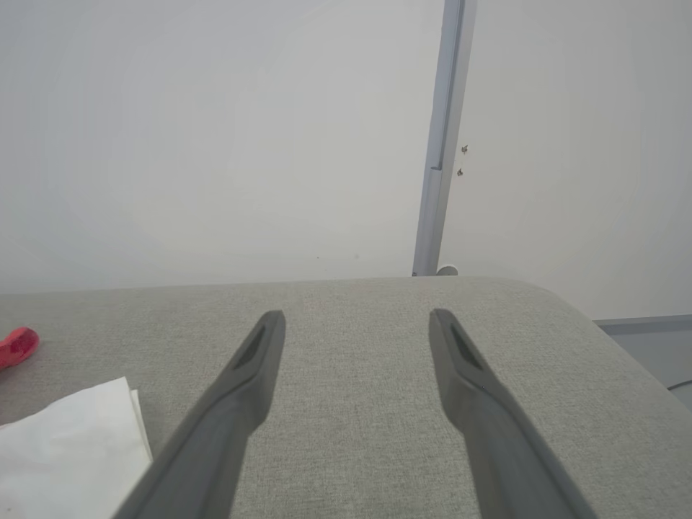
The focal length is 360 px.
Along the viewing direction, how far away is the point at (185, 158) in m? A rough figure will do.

Approximately 0.48 meters.

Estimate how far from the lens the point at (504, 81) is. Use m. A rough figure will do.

Approximately 0.55 meters.

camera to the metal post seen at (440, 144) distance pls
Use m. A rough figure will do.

Approximately 0.59 meters.

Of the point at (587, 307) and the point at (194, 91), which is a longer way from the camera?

The point at (587, 307).

